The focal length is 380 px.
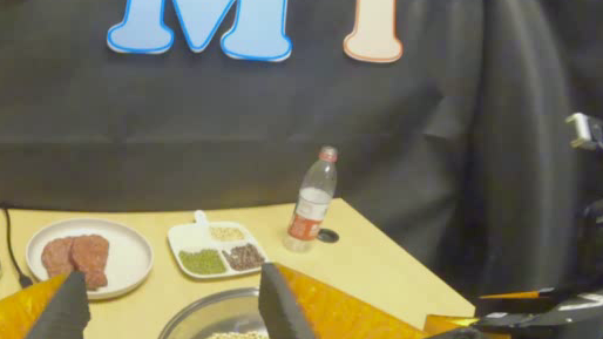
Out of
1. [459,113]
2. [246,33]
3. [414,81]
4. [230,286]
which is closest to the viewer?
[230,286]

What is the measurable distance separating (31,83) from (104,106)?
5.93 inches

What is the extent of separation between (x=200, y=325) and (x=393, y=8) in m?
0.900

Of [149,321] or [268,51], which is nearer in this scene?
[149,321]

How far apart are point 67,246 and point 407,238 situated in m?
1.005

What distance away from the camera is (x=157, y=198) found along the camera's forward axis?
75.8 cm

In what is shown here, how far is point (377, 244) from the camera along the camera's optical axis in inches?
33.37

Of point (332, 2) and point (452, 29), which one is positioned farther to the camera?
point (452, 29)

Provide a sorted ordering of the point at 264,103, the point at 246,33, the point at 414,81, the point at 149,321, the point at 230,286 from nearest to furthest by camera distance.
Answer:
the point at 149,321 → the point at 230,286 → the point at 246,33 → the point at 264,103 → the point at 414,81

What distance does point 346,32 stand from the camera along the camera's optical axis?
0.837 meters

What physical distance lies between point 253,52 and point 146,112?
0.866ft

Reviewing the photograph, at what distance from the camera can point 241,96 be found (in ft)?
2.483

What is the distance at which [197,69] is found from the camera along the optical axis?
2.245 ft

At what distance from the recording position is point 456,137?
3.916ft

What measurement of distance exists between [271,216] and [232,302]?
40.5 cm

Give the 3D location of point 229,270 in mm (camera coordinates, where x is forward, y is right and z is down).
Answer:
(641, -115, 205)

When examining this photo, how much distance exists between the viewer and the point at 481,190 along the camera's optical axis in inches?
42.50

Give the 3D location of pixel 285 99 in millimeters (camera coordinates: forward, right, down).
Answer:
(814, -32, -173)

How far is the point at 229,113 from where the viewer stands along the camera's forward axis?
29.86 inches

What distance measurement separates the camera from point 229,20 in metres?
0.686

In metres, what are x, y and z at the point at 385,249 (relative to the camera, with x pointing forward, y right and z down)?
(0.832, 0.201, 0.206)

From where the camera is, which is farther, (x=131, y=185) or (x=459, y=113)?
(x=459, y=113)

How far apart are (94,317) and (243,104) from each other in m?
0.543
